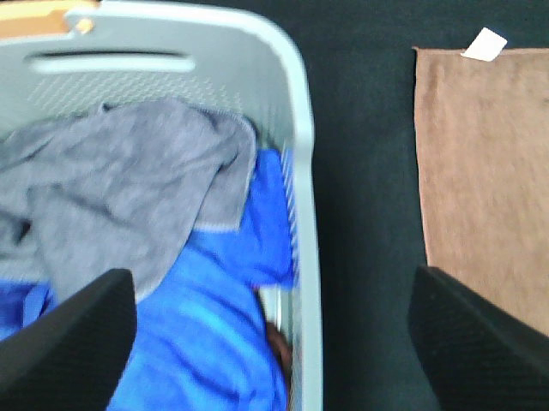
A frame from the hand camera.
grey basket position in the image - [300, 171]
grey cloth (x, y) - [121, 189]
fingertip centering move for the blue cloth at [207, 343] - 5 cm to the left and 16 cm down
